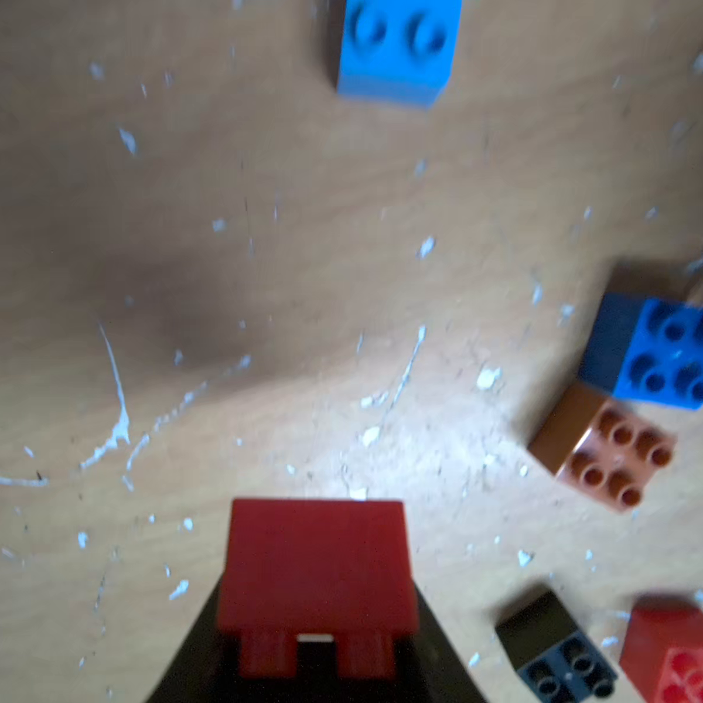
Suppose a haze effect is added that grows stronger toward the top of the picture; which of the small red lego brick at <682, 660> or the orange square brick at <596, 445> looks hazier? The orange square brick
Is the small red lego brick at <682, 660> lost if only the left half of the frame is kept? Yes
